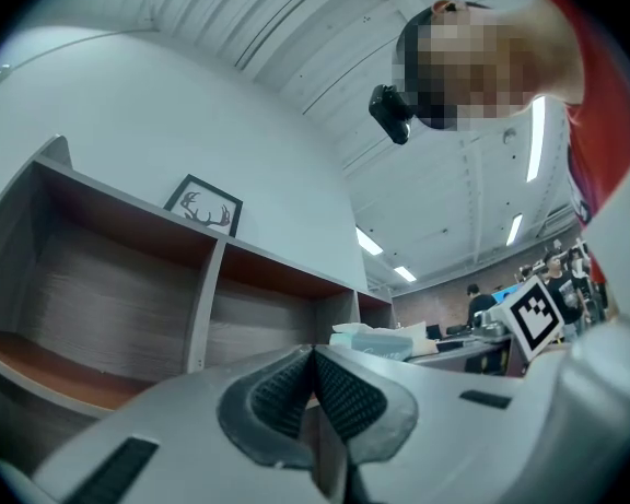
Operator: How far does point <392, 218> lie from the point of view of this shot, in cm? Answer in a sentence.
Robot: Relative to the camera, point <392, 218> sits at a depth of 246.4 centimetres.
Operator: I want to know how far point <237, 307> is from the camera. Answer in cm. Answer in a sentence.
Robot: Point <237, 307> has a depth from the camera of 29.6 centimetres.
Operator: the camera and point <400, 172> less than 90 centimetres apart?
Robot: No
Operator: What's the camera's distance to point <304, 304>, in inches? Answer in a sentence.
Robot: The estimated depth of point <304, 304> from the camera is 16.9 inches.
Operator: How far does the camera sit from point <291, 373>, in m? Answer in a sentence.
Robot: Relative to the camera, point <291, 373> sits at a depth of 0.079 metres.
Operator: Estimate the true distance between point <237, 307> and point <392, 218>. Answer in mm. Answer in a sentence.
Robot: In the real scene, point <237, 307> and point <392, 218> are separated by 2644 millimetres, point to point.
